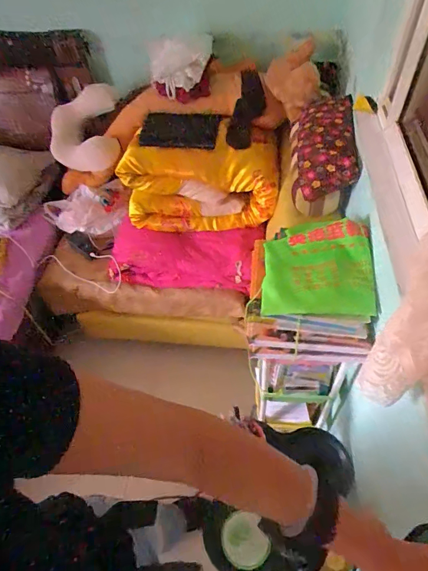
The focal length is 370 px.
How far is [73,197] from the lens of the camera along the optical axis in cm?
155.7

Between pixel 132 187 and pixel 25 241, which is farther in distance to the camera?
pixel 25 241

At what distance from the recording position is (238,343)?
151.4 centimetres

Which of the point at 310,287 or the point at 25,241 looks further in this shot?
the point at 25,241

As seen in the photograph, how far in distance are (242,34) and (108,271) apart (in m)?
0.863

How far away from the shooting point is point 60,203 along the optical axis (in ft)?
4.992

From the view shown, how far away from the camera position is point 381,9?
3.207 ft

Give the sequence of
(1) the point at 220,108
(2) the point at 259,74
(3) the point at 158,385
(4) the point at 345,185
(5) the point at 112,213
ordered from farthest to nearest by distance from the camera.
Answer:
(3) the point at 158,385
(5) the point at 112,213
(1) the point at 220,108
(2) the point at 259,74
(4) the point at 345,185

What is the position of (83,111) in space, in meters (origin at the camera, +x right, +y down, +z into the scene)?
(-0.488, -0.651, 1.397)

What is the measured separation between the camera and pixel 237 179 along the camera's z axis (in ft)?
3.910

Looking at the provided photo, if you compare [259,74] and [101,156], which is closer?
[259,74]

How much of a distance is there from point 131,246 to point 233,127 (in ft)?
1.892

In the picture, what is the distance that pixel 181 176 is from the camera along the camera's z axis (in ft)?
4.026

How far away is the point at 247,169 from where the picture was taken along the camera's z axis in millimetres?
1176

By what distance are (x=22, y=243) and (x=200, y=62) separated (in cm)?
94.7

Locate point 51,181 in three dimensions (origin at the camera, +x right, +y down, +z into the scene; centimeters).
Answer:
(-69.2, -44.1, 159.3)

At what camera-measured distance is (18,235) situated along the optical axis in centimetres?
149.7

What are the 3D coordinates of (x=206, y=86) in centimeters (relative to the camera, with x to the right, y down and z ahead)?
(-2.6, -63.9, 120.1)

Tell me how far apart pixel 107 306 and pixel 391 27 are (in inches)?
49.97

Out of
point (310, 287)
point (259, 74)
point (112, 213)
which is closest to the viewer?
point (310, 287)

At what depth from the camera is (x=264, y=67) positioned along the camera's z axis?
3.757 ft

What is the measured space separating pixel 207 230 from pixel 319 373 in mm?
625

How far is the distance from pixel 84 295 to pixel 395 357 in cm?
121.9
